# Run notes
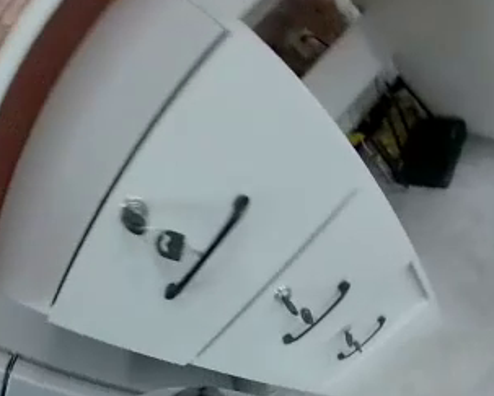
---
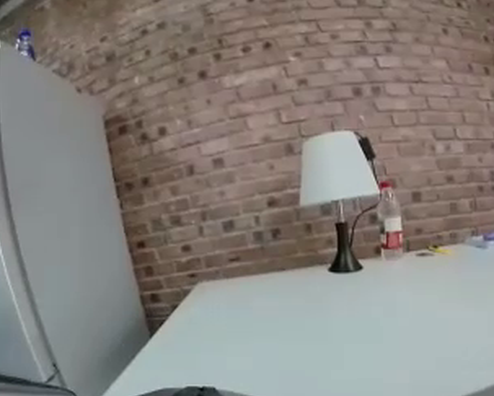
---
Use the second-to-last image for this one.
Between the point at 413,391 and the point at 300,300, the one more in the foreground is the point at 300,300.
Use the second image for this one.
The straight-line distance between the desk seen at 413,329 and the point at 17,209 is 74.3 cm.
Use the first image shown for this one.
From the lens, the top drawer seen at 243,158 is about 19.3 cm away.
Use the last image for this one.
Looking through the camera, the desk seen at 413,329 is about 30.2 cm away.
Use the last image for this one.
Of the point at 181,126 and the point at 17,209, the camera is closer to the point at 17,209.
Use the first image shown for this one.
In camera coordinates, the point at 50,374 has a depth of 29.4 cm.
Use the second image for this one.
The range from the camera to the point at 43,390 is 6.8 cm.
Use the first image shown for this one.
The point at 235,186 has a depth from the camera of 19.8 cm.
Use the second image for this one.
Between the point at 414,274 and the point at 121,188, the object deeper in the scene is the point at 121,188.
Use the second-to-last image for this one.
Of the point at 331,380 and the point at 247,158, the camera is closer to the point at 247,158.
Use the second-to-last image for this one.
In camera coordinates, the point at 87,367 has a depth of 37.1 cm.
